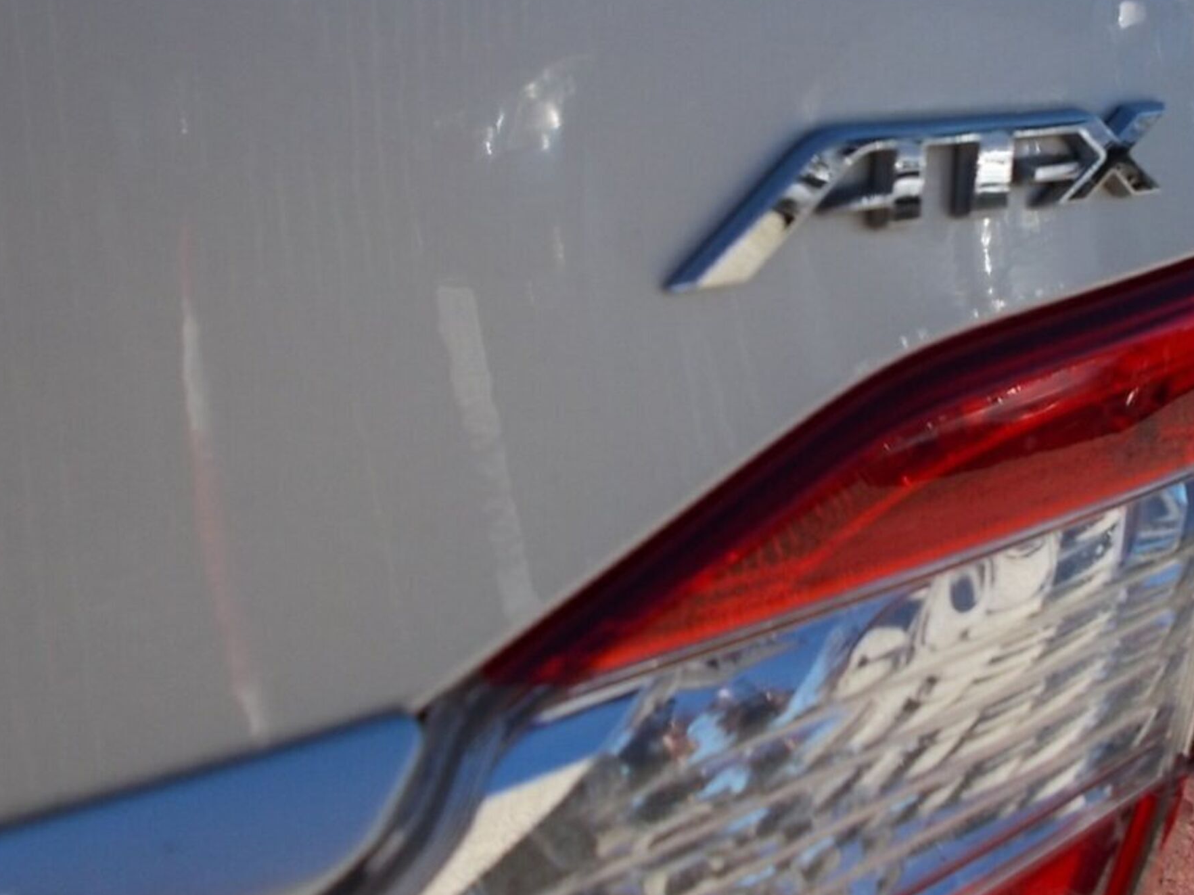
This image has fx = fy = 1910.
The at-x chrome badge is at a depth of 43.8 cm.
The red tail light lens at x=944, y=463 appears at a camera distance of 45.8 cm.
